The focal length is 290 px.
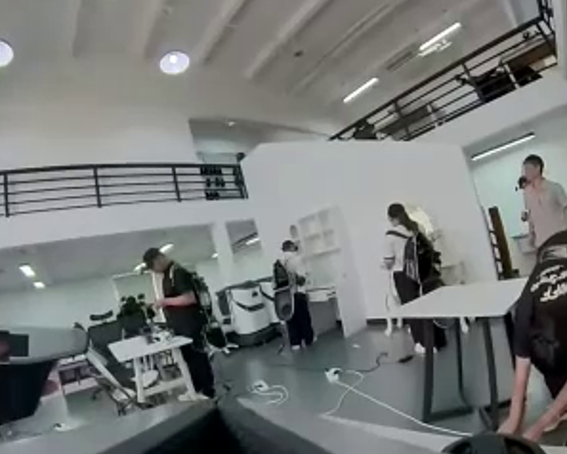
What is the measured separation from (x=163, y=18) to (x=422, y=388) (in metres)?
6.72

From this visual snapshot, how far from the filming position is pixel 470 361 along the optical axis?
218.9cm

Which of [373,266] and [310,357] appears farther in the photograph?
[373,266]

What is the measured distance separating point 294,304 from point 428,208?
84.18 inches

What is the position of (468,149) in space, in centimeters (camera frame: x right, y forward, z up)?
(307.1, 452.4, 128.8)

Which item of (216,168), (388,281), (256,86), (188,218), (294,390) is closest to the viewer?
(294,390)

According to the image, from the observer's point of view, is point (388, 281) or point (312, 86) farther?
point (312, 86)

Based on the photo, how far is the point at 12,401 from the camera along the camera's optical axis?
0.16 meters

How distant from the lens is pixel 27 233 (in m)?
3.07

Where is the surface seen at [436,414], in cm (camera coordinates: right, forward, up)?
(98.7, 151.7, -110.7)

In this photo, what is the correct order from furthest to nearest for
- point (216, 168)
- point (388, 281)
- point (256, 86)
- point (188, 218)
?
point (256, 86) → point (216, 168) → point (188, 218) → point (388, 281)

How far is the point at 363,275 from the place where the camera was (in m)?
4.26

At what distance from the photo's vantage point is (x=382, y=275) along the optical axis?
4.06 m

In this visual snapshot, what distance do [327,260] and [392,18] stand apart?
19.750 feet

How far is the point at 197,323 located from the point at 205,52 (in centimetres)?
583.2

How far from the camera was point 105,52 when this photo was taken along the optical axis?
15.248ft

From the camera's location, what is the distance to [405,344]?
3.06 metres

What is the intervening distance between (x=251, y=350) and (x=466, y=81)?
573.6 cm

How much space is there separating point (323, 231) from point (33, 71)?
19.572 ft

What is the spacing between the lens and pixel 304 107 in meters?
8.41

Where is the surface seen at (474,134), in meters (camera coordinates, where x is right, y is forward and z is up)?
(2.985, 4.206, 1.445)

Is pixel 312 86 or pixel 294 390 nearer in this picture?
pixel 294 390

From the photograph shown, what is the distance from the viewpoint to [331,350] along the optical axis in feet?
11.35
